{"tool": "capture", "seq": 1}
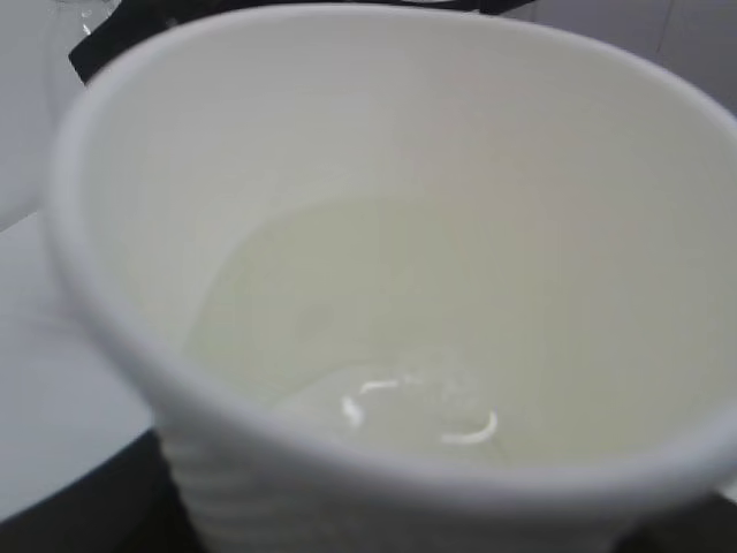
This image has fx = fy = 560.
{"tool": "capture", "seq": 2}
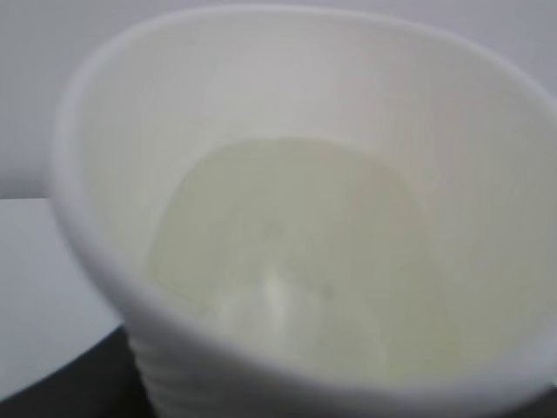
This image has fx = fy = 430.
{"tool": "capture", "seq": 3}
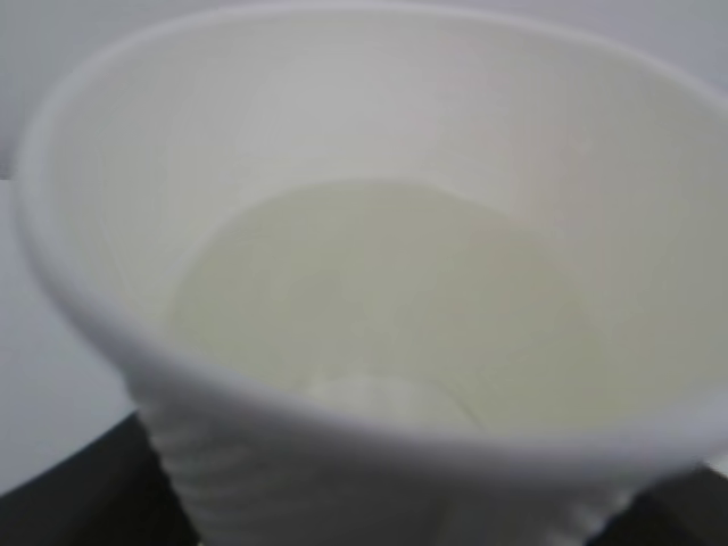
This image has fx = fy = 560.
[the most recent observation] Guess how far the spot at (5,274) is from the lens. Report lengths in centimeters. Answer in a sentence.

It's 20.6 centimetres away.

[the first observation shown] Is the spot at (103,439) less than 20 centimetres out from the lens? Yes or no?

No

